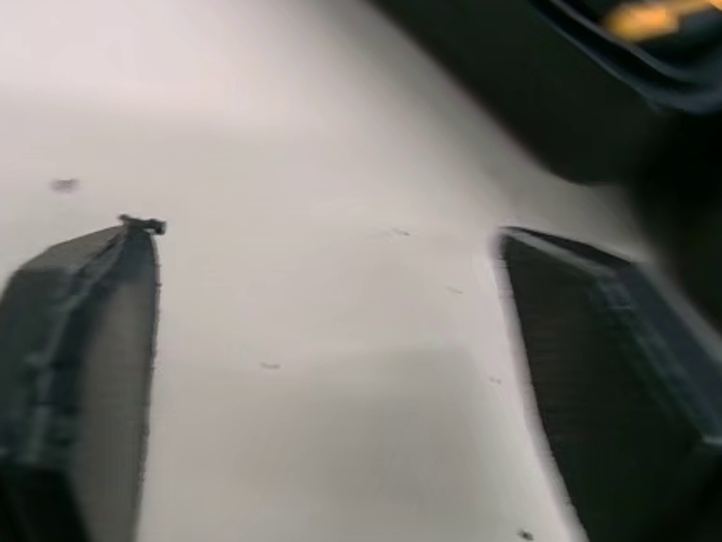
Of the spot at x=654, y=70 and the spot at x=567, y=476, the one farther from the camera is the spot at x=654, y=70.
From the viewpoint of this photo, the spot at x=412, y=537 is 9cm away.
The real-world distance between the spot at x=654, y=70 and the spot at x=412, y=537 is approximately 9cm.
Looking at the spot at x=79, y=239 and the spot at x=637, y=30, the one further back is the spot at x=637, y=30.
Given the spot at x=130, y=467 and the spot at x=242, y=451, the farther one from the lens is the spot at x=242, y=451.
